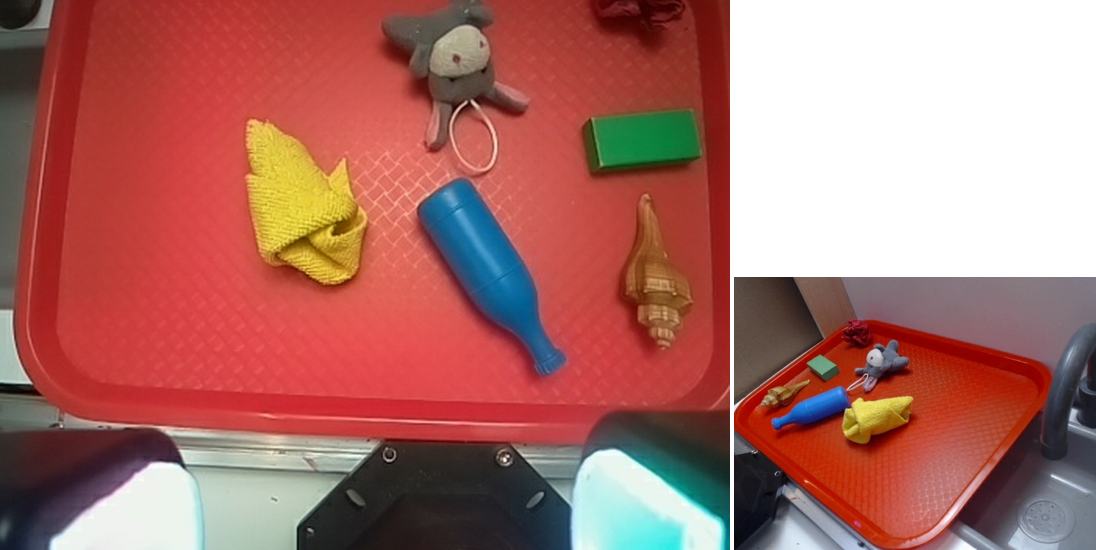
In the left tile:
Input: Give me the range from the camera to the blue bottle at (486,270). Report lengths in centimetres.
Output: 25.8
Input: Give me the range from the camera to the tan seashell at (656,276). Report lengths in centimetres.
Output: 25.8
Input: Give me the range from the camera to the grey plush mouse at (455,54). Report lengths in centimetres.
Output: 27.3
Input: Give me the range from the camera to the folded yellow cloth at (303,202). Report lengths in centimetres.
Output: 26.9
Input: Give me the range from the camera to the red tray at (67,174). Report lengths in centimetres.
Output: 30.3
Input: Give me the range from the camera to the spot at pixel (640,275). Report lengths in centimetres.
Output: 26.6
